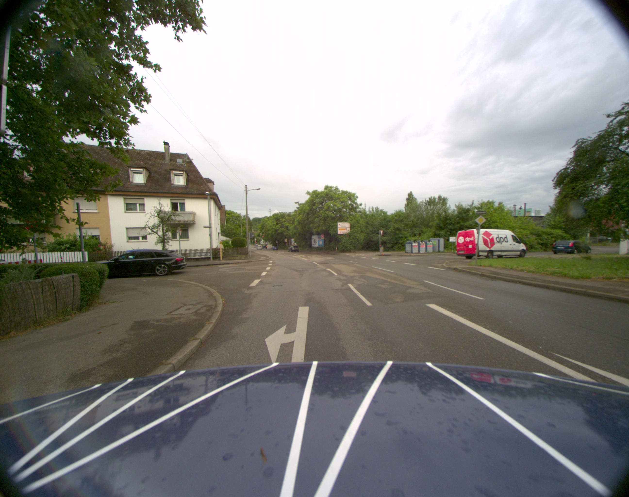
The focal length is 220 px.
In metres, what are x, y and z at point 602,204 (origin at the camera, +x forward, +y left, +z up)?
(9.76, -12.68, 2.04)

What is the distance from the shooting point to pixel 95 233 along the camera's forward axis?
2065 cm

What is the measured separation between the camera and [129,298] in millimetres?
6995

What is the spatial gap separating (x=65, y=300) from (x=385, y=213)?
157 ft

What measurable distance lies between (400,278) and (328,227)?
97.3 feet

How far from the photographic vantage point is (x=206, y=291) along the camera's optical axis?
804 centimetres

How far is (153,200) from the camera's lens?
2189cm

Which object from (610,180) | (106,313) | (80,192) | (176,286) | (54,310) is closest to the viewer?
(54,310)

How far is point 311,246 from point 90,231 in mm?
36940

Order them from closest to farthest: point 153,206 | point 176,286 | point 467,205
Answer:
point 176,286
point 153,206
point 467,205

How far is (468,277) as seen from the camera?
10759 mm

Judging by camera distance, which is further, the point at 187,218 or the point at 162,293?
the point at 187,218

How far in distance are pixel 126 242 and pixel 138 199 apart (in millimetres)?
4322

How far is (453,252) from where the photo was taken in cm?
2783

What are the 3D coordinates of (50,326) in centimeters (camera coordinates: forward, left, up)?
(430, 516, -147)

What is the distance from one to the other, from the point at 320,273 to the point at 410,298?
6.70 metres

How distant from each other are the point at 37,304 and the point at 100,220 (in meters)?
22.5

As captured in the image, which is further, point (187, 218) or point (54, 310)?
point (187, 218)

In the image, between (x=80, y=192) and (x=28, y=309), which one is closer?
(x=28, y=309)

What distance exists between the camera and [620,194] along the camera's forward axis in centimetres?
896

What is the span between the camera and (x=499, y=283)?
9.15m

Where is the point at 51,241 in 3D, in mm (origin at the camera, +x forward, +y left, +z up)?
(5713, 6833, 256)

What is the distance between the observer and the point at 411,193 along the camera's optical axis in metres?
53.8
